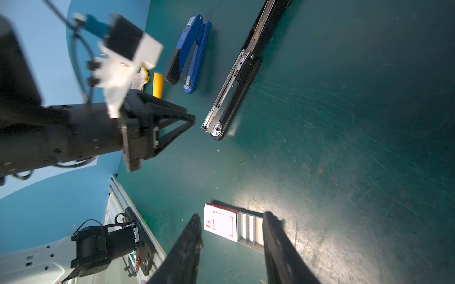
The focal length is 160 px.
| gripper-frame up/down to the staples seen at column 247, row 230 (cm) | 14.2 down |
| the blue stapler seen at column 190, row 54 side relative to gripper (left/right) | left |
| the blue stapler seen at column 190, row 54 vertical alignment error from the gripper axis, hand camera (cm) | 6.8 up |
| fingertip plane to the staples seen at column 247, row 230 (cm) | 8.6 |
